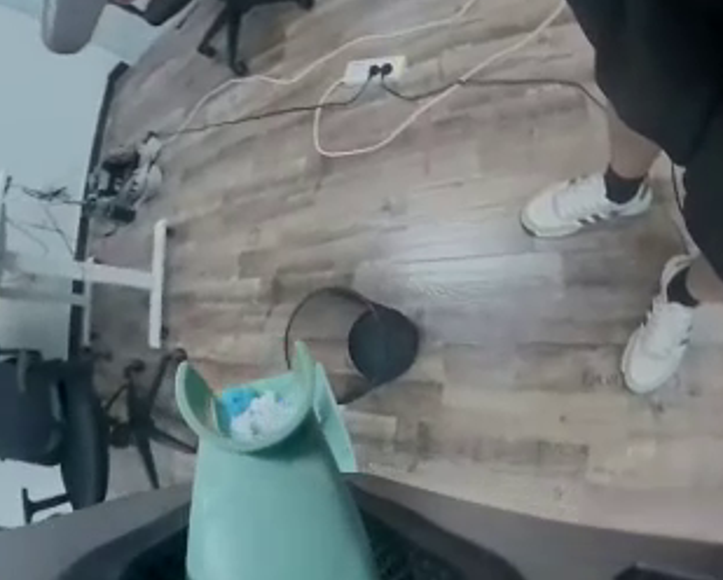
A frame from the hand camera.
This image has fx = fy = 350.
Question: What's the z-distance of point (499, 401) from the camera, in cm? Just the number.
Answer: 77.4

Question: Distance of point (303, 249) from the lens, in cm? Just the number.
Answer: 108.5

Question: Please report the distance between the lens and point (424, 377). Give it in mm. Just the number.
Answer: 864

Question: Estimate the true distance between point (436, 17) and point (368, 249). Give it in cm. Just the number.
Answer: 75.7

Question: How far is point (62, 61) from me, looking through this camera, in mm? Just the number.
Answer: 1809

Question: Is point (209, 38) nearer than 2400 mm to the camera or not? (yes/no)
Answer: Yes

